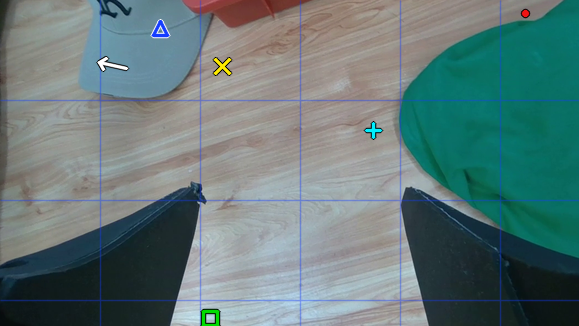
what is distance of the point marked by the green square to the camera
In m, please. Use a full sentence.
In camera coordinates, the point marked by the green square has a depth of 0.377 metres.

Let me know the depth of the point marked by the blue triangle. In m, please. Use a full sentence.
The camera sees the point marked by the blue triangle at a depth of 0.416 metres.

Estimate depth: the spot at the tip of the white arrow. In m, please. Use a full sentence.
As far as I can tell, the spot at the tip of the white arrow is 0.420 metres from the camera.

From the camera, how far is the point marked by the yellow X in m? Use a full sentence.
From the lens, the point marked by the yellow X is about 0.417 metres away.

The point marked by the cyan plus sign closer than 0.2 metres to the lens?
no

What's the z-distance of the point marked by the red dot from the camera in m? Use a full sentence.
As far as I can tell, the point marked by the red dot is 0.335 metres from the camera.

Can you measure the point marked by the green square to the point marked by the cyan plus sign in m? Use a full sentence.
The Euclidean distance from the point marked by the green square to the point marked by the cyan plus sign measures 0.261 metres.

